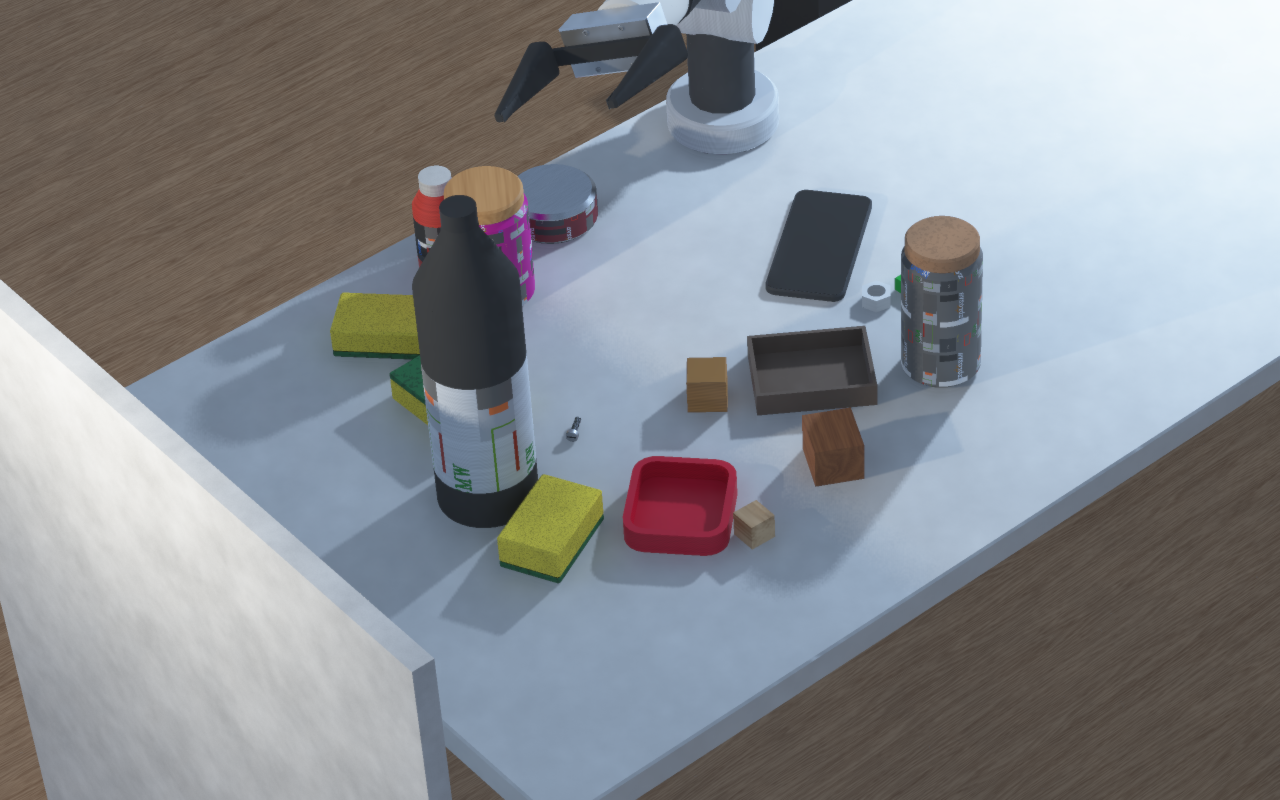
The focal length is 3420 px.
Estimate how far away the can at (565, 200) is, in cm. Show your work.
Actual size ≈ 6.6 cm
Edge pixels: (528, 208), (596, 194)
Size in pixels = √((596 − 528)² + (208 − 194)²) = 69 px
Depth = focal length × actual size ÷ size in pixels = 3420 × 6.6 ÷ 69 = 327.1 cm
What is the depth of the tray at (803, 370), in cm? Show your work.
Actual size ≈ 10.8 cm
Edge pixels: (751, 375), (873, 365)
Size in pixels = √((873 − 751)² + (375 − 365)²) = 122 px
Depth = focal length × actual size ÷ size in pixels = 3420 × 10.8 ÷ 122 = 302.8 cm
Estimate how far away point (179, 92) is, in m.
4.793
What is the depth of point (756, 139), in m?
3.279
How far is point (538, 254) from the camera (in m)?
3.181
